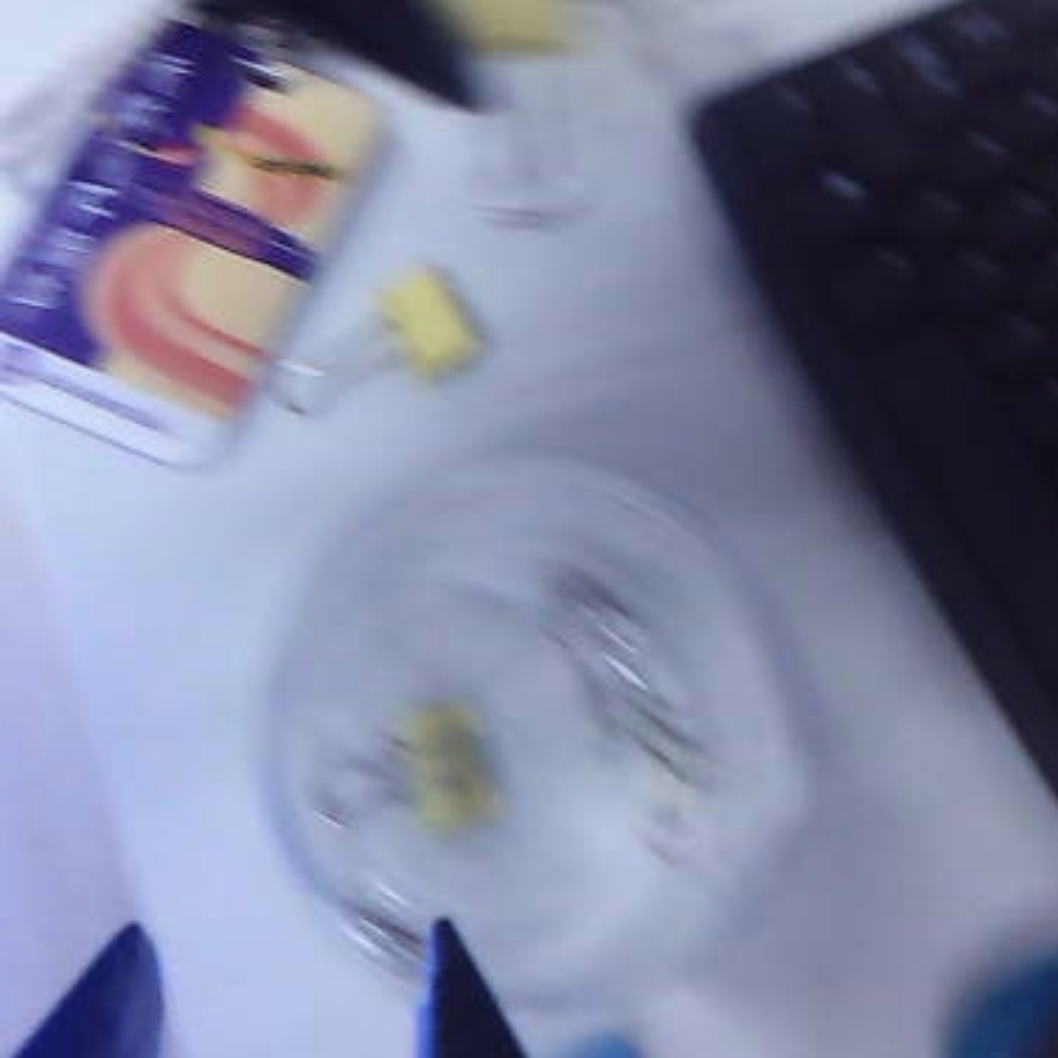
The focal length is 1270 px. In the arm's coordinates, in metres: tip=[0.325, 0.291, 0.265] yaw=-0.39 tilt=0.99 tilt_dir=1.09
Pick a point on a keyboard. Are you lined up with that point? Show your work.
Keyboard: pixel (1017, 209)
Spot straight below the gripper: (262, 994)
Offset right in the image ≈ 0.175 m
Offset up in the image ≈ 0.184 m
Image right, in the arm's axes = (cos(yaw), sin(yaw)) = (cos(-0.39), sin(-0.39)) = (0.925, -0.380)
Image up, in the arm's axes = (-sin(yaw), cos(yaw)) = (0.380, 0.925)
Move = offset right · image right + offset up · image up = 0.175 · (0.925, -0.380) + 0.184 · (0.380, 0.925) = (0.232, 0.104) m
Target = tip + move = (0.325, 0.291) + (0.232, 0.104) = (0.557, 0.395) m
Distance to move = √(0.232² + 0.104²) = 0.254 m
Lined up (within 0.02 m)? 0.254 ≥ 0.02, so no
